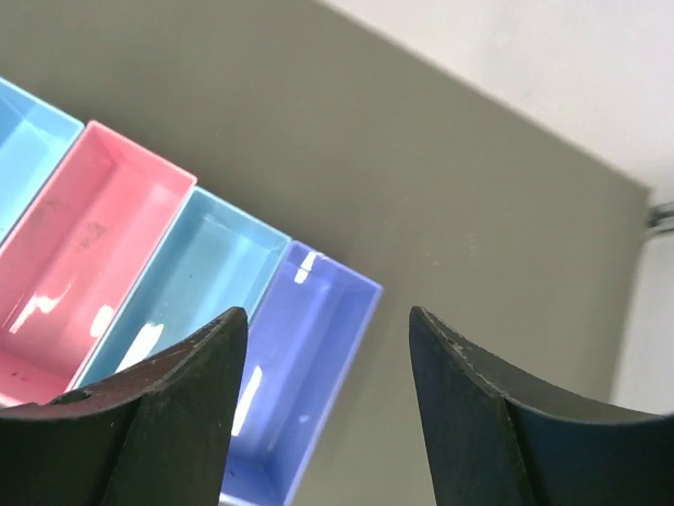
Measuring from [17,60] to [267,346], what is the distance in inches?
11.51

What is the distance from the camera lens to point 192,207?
30.8 cm

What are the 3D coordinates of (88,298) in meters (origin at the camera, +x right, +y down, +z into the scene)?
(-0.184, 0.034, 0.315)

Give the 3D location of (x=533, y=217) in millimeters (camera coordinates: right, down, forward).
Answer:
(207, -37, 447)

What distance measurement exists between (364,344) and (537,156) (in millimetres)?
278

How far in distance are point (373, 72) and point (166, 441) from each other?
15.79 inches

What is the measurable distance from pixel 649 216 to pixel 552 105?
0.222 metres

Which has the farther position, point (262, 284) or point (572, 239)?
point (572, 239)

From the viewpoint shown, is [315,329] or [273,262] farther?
[315,329]

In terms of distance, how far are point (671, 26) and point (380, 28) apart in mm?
236

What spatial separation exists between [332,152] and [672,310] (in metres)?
0.431

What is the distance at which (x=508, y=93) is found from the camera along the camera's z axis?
1.443 feet

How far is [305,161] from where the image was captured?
38.2 centimetres

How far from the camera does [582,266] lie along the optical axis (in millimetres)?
459

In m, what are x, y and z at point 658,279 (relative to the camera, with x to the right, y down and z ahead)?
(0.392, 0.033, 0.514)

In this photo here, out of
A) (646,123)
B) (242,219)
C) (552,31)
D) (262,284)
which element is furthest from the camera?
(646,123)

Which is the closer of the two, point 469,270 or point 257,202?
point 257,202

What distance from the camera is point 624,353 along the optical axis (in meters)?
0.463

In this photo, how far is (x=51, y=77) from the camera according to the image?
33.1 centimetres

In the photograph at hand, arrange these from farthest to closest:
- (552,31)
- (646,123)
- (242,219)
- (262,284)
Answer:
(646,123), (552,31), (262,284), (242,219)

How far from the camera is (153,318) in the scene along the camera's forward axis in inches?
12.80

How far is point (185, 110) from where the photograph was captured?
0.357m

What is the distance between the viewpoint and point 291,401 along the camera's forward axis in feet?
1.140
